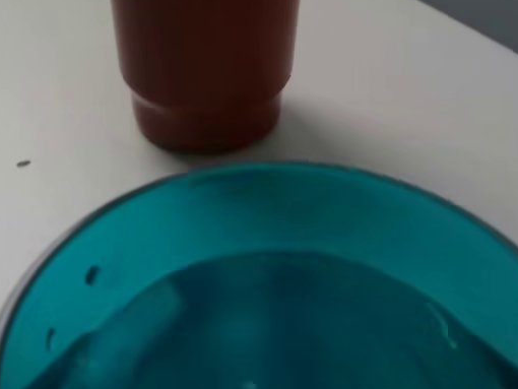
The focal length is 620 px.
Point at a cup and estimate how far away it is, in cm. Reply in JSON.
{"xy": [204, 13], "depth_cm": 22.6}
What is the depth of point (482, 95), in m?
0.319
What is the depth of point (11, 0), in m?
0.374
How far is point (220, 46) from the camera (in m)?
0.238
